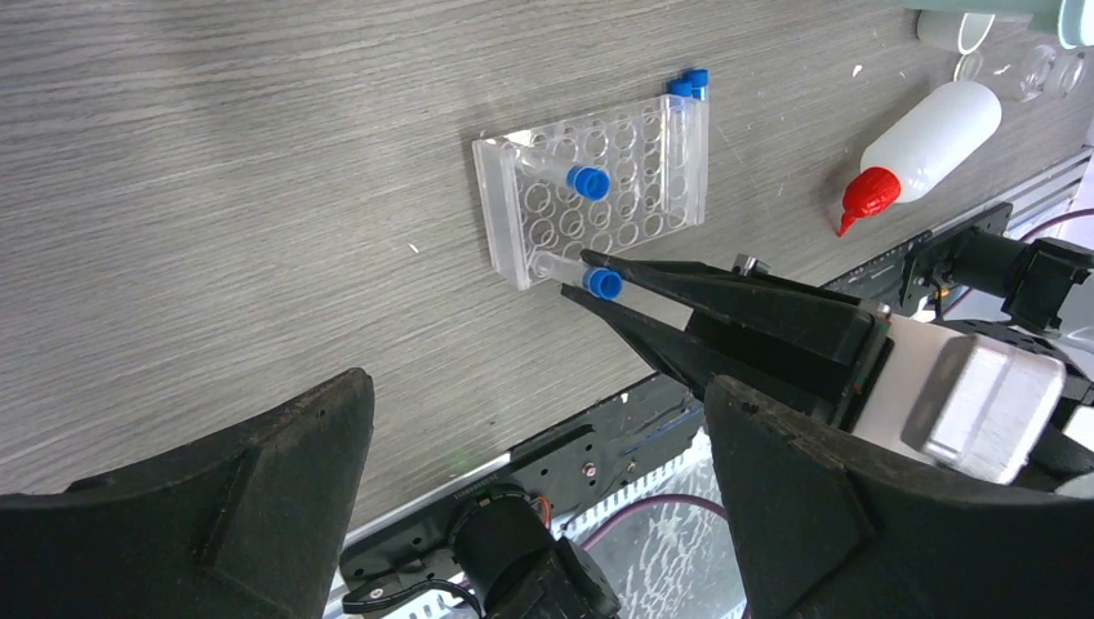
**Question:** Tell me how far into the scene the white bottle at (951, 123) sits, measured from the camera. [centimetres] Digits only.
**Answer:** 44.1

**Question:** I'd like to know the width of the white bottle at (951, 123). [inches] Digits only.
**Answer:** 2.3

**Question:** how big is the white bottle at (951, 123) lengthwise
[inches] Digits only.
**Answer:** 6.0

